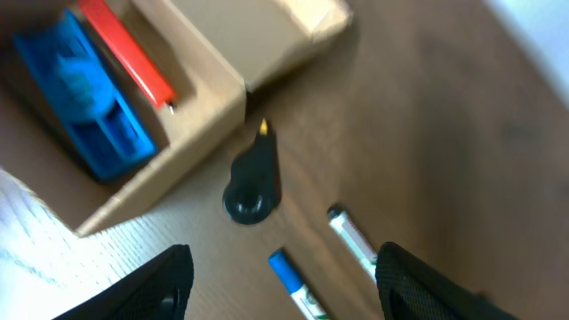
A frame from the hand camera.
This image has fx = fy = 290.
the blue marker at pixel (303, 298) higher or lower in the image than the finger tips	lower
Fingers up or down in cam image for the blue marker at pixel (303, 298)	down
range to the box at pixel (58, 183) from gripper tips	18.3cm
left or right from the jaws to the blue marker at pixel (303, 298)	right
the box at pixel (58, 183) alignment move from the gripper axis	left 15.3cm, down 2.5cm
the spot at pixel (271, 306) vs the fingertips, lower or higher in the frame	lower
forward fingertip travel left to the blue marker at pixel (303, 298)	11.6cm
